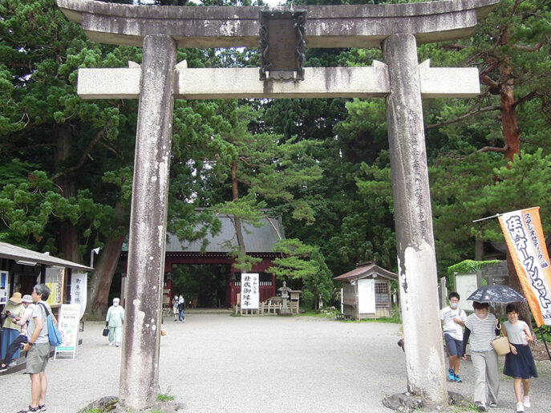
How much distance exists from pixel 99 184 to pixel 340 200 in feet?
45.4

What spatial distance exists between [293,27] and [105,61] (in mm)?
9883

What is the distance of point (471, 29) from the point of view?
20.8 ft

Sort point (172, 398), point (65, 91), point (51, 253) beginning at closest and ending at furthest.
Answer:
1. point (172, 398)
2. point (65, 91)
3. point (51, 253)

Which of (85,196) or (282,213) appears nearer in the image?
(85,196)

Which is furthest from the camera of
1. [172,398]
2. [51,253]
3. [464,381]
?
[51,253]

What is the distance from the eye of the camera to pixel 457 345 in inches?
286

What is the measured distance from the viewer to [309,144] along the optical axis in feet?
85.5

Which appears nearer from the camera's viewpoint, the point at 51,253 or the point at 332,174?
the point at 51,253

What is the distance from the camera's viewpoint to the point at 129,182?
16.0 meters

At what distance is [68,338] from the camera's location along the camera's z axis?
379 inches

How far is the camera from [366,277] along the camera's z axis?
744 inches

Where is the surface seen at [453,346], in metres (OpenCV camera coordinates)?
(2.87, 2.26, 7.23)

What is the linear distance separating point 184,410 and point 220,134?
14.7m

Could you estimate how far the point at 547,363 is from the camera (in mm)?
8888

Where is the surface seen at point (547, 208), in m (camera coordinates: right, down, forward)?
(5.77, 0.05, 9.42)

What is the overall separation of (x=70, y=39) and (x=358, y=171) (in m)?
16.4

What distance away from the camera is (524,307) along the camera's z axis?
941cm

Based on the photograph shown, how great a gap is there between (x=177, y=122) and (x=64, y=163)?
532 centimetres

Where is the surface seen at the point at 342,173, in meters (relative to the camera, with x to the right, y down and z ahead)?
(4.11, -2.04, 27.53)

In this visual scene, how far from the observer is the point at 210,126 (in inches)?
662

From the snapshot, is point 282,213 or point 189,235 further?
point 282,213

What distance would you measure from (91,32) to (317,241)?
871 inches
